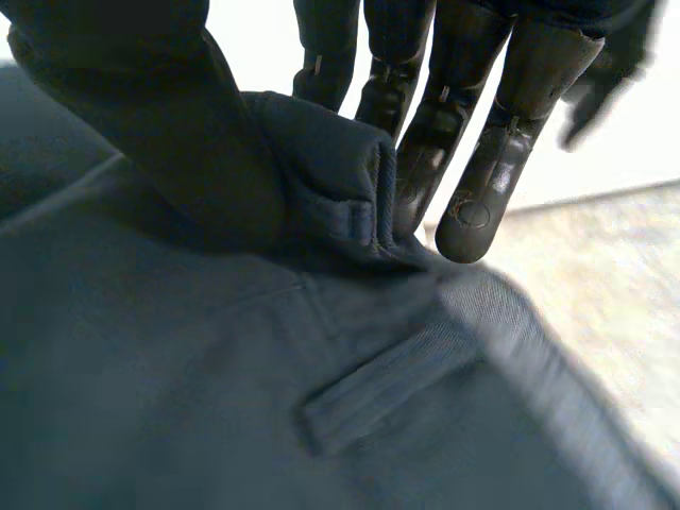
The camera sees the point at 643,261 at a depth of 26 in.
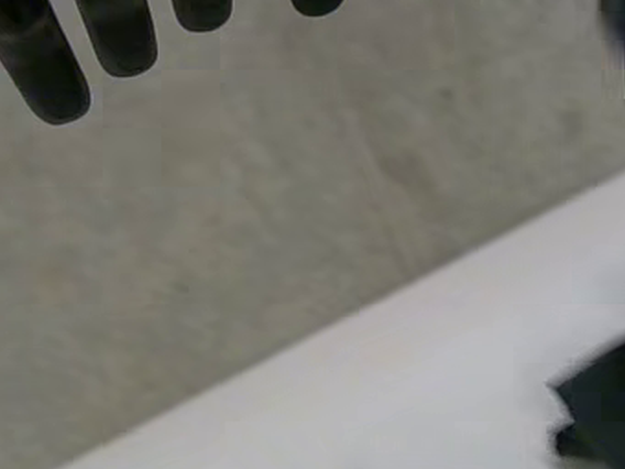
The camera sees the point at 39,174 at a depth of 25 in.
